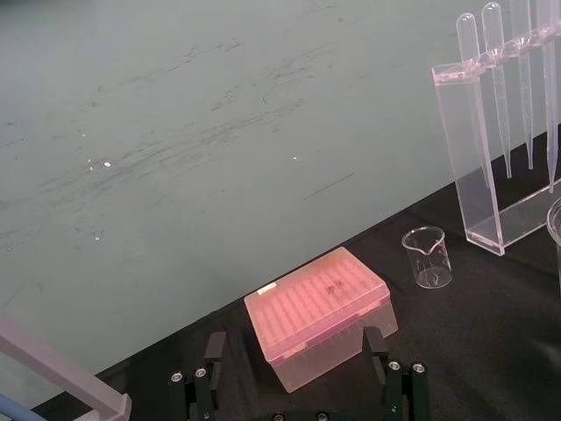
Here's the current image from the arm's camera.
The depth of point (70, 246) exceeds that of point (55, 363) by 26.8cm.
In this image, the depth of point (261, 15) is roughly 57.6cm.
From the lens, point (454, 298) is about 31.7cm away.
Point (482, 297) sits 30.2cm from the camera.
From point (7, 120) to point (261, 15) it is 42.6cm.
